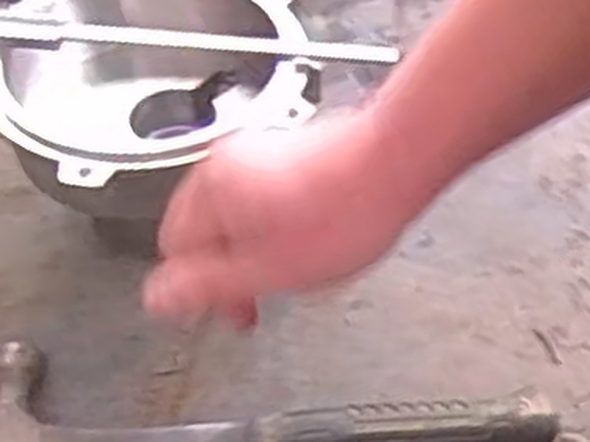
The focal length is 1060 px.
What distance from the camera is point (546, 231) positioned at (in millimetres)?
734

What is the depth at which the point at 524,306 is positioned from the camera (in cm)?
67.8

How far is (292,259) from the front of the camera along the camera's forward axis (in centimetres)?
47.1

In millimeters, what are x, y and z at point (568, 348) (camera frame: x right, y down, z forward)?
(171, 80, 651)

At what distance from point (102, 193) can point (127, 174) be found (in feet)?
0.062

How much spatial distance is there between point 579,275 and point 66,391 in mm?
335

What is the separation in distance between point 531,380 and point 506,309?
0.057 meters

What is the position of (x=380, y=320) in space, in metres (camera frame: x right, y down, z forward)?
(0.055, 0.064, 0.676)

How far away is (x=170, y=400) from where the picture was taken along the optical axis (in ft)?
2.072

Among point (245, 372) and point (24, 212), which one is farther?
point (24, 212)

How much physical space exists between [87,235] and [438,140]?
1.035 ft

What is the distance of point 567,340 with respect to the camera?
2.144 ft

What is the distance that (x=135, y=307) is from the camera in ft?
2.232

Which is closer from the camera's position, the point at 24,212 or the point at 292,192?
the point at 292,192

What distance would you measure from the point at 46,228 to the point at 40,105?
0.084 m

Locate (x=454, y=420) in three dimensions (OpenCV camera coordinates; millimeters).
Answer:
(89, 112, 583)

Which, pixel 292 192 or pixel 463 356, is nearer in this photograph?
pixel 292 192

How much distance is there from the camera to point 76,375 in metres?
0.640

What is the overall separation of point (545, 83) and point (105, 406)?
1.063 ft

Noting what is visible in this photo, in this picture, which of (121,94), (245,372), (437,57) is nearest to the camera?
(437,57)

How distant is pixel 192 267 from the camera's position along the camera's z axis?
18.53 inches

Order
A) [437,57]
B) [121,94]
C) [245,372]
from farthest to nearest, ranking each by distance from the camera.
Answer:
[121,94] > [245,372] > [437,57]

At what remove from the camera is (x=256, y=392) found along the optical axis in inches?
24.65
